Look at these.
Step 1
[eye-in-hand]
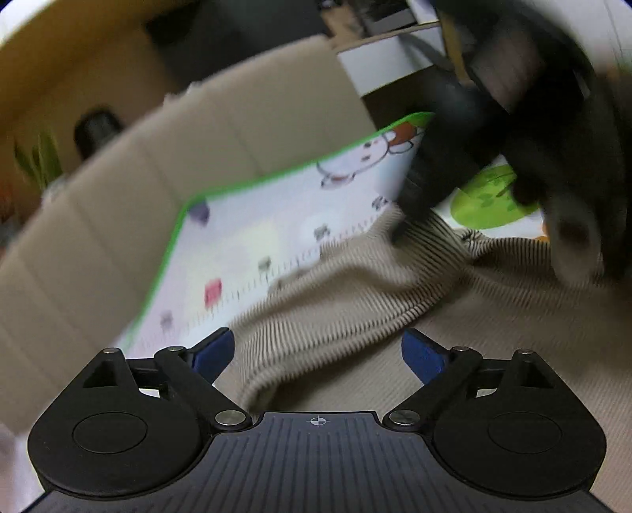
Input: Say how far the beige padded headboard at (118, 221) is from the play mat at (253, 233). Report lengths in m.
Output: about 0.294m
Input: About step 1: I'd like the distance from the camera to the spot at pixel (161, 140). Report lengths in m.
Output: about 0.512m
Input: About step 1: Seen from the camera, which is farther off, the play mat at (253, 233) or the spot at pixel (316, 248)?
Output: the play mat at (253, 233)
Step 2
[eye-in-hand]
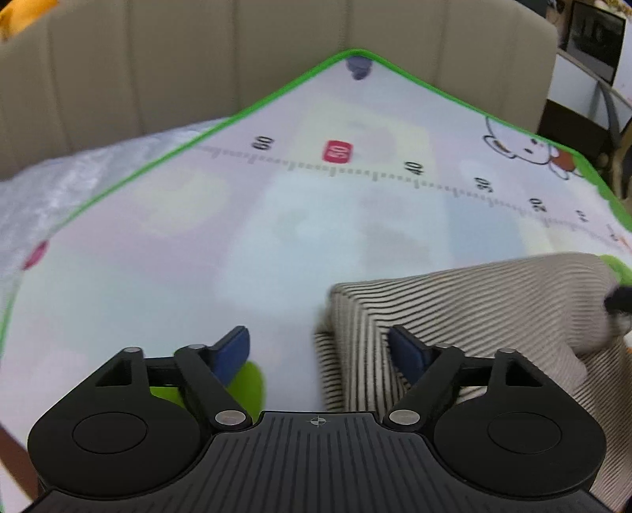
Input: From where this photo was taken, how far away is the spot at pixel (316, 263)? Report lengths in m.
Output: about 0.244m
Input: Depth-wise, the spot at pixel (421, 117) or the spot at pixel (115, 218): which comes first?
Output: the spot at pixel (115, 218)
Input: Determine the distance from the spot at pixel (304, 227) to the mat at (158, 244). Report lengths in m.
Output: about 0.138m
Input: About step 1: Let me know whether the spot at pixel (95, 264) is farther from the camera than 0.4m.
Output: yes
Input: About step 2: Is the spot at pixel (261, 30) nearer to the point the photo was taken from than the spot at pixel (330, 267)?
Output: no
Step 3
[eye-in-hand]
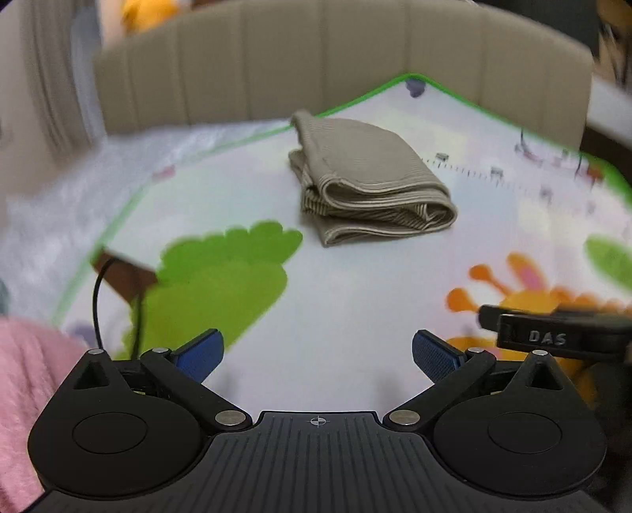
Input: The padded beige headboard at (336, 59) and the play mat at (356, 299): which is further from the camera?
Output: the padded beige headboard
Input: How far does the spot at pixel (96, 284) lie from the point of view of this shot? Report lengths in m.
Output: about 0.263m
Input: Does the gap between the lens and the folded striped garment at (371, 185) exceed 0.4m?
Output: no
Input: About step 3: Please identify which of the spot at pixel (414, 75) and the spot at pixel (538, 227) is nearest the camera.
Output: the spot at pixel (538, 227)
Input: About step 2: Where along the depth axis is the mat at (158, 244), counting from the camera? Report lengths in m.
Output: about 0.245m
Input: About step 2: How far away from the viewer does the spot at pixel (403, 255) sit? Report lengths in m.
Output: about 0.254m
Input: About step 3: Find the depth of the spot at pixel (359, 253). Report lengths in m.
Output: about 0.304m
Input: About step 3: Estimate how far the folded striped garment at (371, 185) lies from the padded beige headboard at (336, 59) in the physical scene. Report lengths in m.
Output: about 0.461m
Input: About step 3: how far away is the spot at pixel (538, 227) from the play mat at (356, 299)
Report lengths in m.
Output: about 0.285m
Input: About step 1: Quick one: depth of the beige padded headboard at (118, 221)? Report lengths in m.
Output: about 0.506m
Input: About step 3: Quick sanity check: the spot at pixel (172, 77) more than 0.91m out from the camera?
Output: no
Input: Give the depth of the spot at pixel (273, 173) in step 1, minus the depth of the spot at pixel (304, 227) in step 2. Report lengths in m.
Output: 0.364m
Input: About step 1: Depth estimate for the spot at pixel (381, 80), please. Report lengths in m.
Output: about 0.806m
